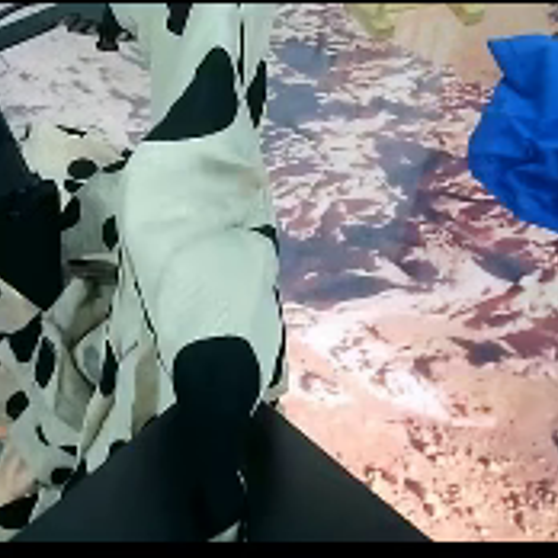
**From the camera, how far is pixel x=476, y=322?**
around 53.4 cm

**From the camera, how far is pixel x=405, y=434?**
around 47.1 cm

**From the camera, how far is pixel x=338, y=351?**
around 50.8 cm

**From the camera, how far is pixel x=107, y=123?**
around 65.4 cm

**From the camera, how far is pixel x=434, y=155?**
around 64.7 cm

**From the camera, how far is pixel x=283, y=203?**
around 59.8 cm

